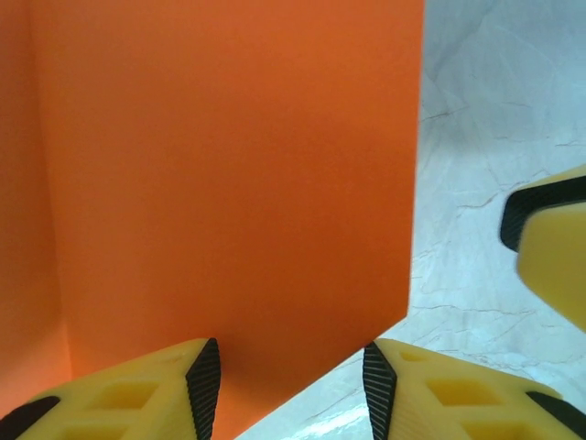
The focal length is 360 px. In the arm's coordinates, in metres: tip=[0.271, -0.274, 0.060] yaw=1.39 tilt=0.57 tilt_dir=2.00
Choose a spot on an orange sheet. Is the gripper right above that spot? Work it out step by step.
Orange sheet: at (229, 139)
Spot straight below the gripper: (277, 344)
Gap right in the picture ≈ -0.008 m
Gap up in the picture ≈ 0.055 m
Picture right, in the arm's axes = (cos(yaw), sin(yaw)) = (cos(1.39), sin(1.39)) = (0.180, 0.984)
Picture up, in the arm's axes = (-sin(yaw), cos(yaw)) = (-0.984, 0.180)
Move = gap right · picture right + gap up · picture up = -0.008 · (0.180, 0.984) + 0.055 · (-0.984, 0.180) = (-0.056, 0.002) m
Goal = tip + move = (0.271, -0.274) + (-0.056, 0.002) = (0.215, -0.272) m
Distance to move = √((-0.056)² + 0.002²) = 0.056 m
Lined up (within 0.02 m)? 0.056 ≥ 0.02, so no
